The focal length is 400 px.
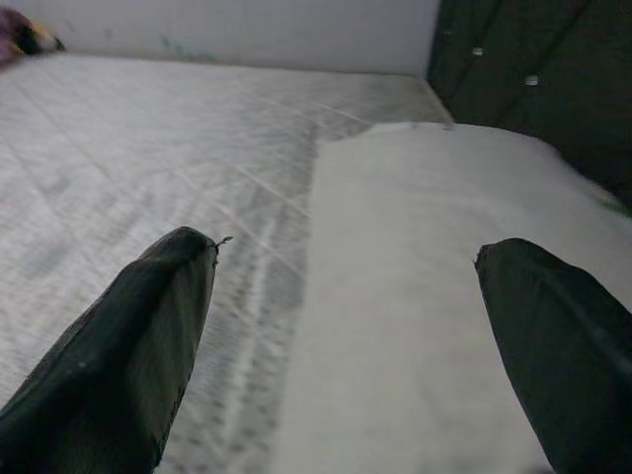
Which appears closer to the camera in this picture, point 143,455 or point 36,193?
point 143,455

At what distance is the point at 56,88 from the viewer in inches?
41.34

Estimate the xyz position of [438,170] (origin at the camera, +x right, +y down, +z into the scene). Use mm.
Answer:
(126, -65, 415)

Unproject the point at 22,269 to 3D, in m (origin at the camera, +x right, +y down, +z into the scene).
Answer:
(-0.362, 0.044, 0.493)

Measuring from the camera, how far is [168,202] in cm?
63.1

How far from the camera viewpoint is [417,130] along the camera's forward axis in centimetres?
54.1

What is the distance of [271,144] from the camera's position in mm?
828

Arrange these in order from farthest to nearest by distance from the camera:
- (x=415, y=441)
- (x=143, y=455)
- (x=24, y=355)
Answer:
(x=24, y=355), (x=415, y=441), (x=143, y=455)

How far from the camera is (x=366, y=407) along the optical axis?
233 millimetres

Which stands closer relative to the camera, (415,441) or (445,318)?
(415,441)

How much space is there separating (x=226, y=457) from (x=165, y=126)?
735 millimetres

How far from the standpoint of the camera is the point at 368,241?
1.147 feet

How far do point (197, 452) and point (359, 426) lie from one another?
17.2 cm

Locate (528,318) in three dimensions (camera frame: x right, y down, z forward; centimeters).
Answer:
(4.2, 1.7, 8.0)

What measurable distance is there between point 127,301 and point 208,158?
29.00 inches

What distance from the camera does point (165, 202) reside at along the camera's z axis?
630mm

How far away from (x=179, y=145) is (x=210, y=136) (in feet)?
0.23

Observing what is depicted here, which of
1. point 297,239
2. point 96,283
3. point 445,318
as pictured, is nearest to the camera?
point 445,318

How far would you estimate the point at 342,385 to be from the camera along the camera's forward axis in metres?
0.26

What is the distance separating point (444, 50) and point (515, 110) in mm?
509

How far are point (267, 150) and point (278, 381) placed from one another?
524mm

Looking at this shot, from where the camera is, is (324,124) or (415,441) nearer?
(415,441)

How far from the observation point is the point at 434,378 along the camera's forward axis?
0.747 feet
